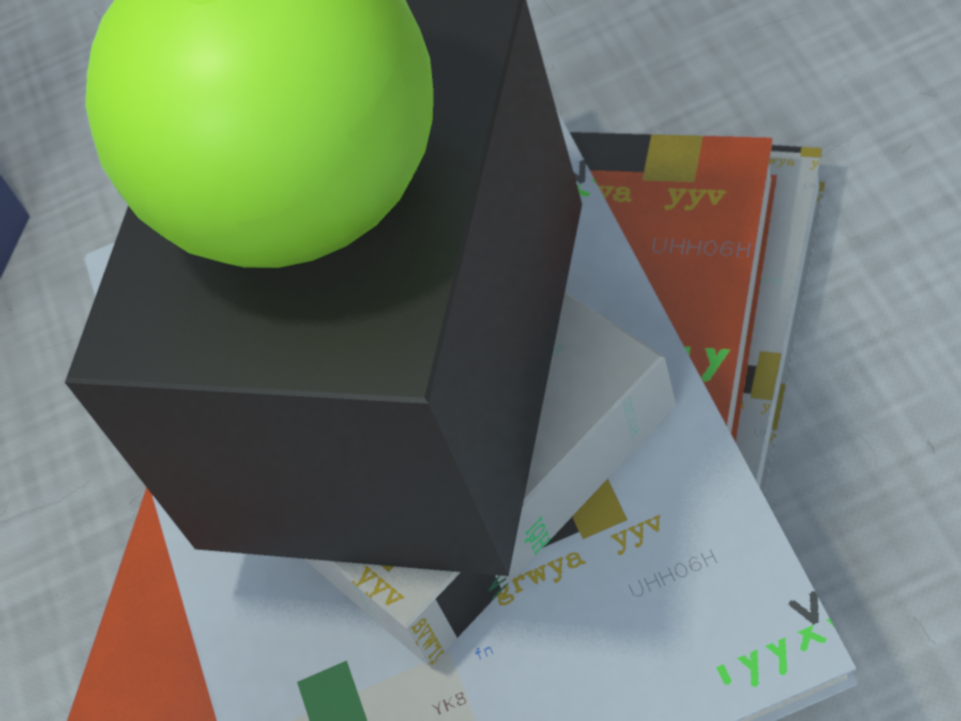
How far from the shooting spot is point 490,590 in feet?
1.407

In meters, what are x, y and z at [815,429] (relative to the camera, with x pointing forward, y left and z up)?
(0.492, -0.093, -0.019)

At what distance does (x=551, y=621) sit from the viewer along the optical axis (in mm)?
427

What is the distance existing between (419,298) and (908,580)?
177 mm

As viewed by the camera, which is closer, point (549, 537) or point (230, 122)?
point (230, 122)

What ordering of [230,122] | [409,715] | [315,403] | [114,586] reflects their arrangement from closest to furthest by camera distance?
[230,122] → [315,403] → [409,715] → [114,586]

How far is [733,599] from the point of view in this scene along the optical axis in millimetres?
420

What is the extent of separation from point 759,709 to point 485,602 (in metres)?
0.071

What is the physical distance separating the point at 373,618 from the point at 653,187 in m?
0.152

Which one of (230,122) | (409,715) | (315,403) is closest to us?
(230,122)

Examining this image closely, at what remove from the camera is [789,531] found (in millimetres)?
477

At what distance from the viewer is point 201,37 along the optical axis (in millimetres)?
321

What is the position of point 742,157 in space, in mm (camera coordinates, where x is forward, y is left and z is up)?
(503, -75, 58)

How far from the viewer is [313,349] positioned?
35.6 cm

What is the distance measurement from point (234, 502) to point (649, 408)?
0.108m

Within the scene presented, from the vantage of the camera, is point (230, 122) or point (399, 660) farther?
point (399, 660)

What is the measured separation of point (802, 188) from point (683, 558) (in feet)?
0.454

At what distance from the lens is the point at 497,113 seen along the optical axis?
1.249 feet

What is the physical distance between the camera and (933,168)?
1.740 feet

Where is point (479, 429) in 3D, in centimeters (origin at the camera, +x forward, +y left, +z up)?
(37.8, 0.0, -1.5)

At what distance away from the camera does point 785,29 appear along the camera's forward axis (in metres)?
0.572

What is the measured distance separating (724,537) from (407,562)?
0.257 feet
